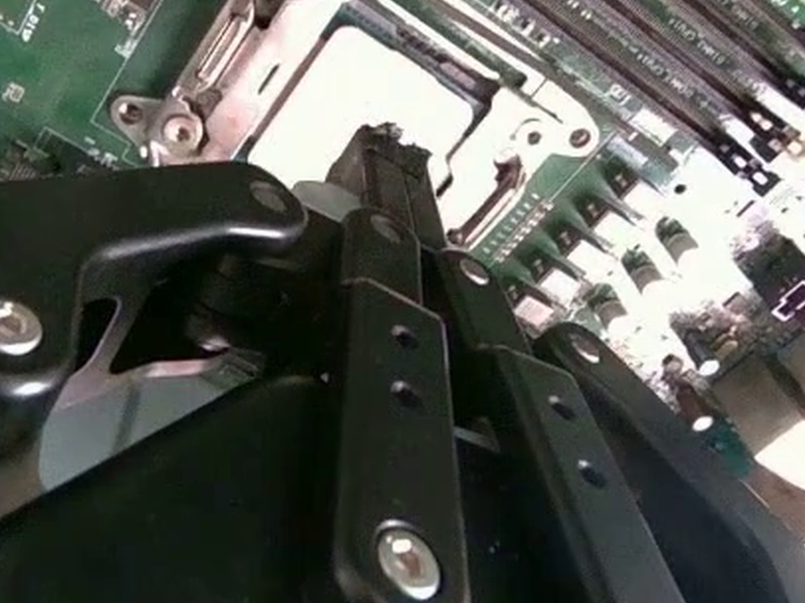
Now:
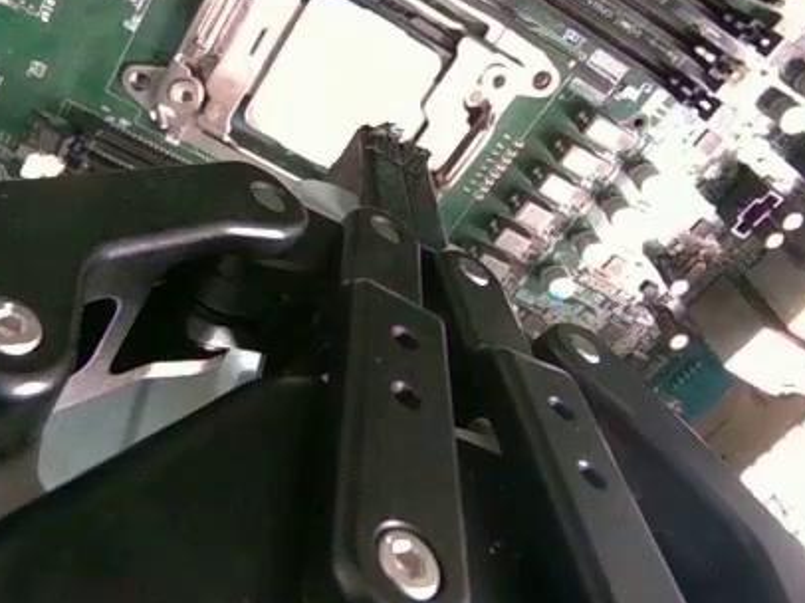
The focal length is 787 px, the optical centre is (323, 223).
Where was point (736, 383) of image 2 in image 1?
[759, 471]
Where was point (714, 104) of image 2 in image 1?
[771, 178]
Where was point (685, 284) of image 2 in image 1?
[715, 364]
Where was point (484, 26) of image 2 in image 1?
[522, 77]
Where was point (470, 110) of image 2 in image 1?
[499, 166]
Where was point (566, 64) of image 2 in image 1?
[607, 122]
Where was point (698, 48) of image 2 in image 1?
[754, 114]
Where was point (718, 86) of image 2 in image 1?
[773, 157]
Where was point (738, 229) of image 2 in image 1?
[780, 310]
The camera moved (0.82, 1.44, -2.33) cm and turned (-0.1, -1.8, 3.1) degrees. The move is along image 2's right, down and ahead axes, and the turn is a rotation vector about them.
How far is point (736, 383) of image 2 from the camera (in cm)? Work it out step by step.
Match in image 1: (759, 471)
Lens distortion: small
Corrected for the turn = (759, 471) rotated by (0.1, 1.8, -3.1) degrees = (805, 449)
Disparity in x = 805 - 736 = 69 px
Pixels from centre = 805 - 323 = 482 px
Depth = (focal length * move right - pixels from centre * move ahead) / disparity = (787 * 0.82 - 482 * (-2.33)) / 69 = (645.34 - (-1123.06)) / 69 = 1768.4 / 69 = 25.6 cm
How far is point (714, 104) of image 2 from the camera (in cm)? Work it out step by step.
Match in image 1: (771, 178)
Lens distortion: small
Corrected for the turn = (771, 178) rotated by (0.1, 1.8, -3.1) degrees = (801, 150)
Disparity in x = 801 - 714 = 87 px
Pixels from centre = 801 - 323 = 478 px
Depth = (focal length * move right - pixels from centre * move ahead) / disparity = (787 * 0.82 - 478 * (-2.33)) / 87 = (645.34 - (-1113.74)) / 87 = 1759.08 / 87 = 20.2 cm
